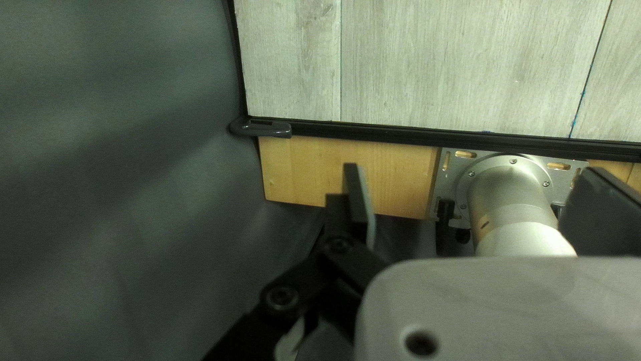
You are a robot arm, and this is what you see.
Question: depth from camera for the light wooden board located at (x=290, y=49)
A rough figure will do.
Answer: The light wooden board located at (x=290, y=49) has a depth from the camera of 512 millimetres.

